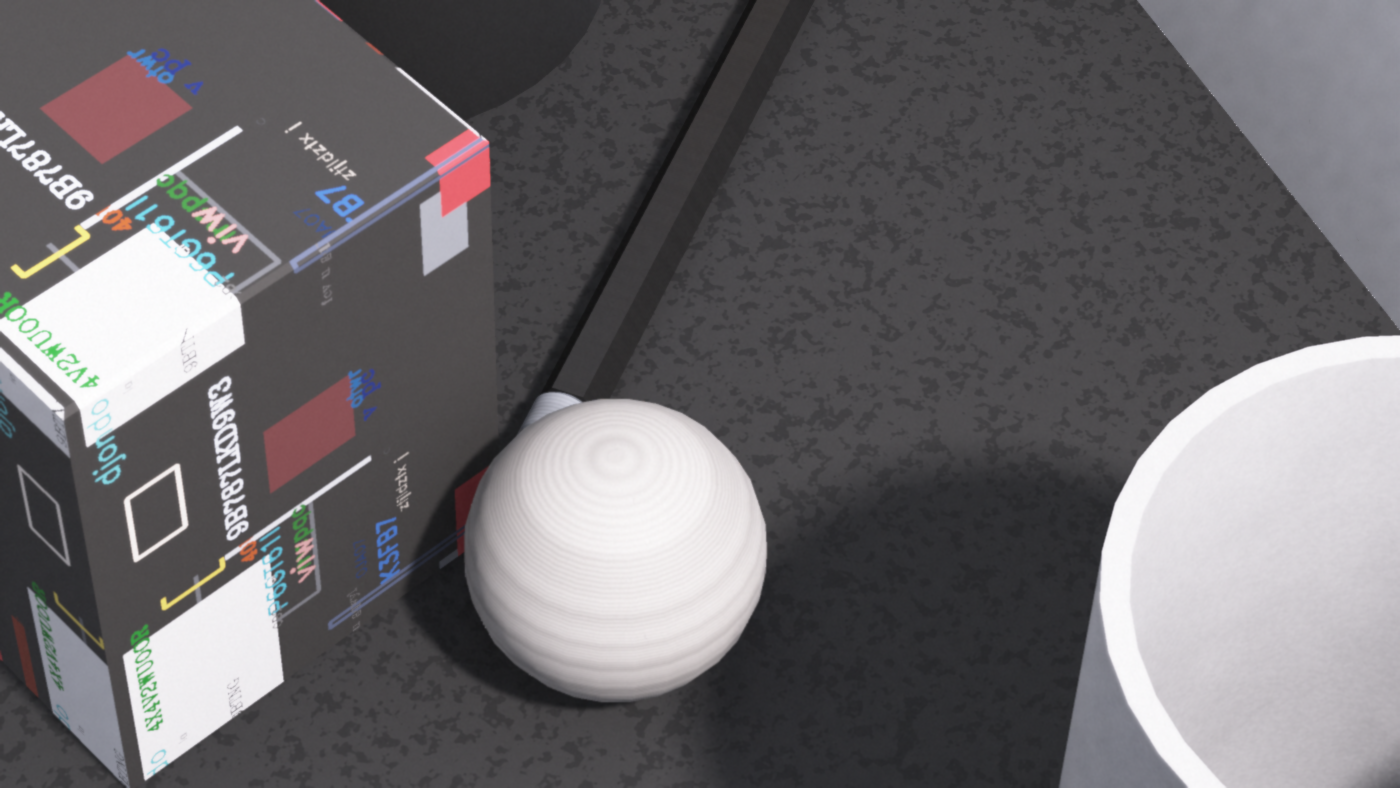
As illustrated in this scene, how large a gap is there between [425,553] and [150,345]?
8.2 cm

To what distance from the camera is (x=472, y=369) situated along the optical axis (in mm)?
475

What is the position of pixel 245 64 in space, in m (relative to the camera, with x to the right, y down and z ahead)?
(-0.056, -0.041, 0.452)

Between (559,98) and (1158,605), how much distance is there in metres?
0.174

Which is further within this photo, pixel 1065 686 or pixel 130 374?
pixel 1065 686

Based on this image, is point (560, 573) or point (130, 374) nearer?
point (130, 374)

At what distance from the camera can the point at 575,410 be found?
1.557 ft

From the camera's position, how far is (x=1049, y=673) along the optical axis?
49.4 centimetres

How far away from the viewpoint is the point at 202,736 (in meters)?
0.482

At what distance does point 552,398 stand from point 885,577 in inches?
2.08

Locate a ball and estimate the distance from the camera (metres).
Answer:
[615,550], 0.460 metres

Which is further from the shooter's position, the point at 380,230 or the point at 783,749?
the point at 783,749

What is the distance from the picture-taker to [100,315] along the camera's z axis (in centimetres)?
42.6

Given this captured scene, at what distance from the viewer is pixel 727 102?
54.7cm

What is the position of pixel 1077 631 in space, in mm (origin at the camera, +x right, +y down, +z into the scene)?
(52, 32, 498)

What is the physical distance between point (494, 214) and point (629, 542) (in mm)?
97

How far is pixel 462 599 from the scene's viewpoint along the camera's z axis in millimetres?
499

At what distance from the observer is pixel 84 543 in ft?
1.429
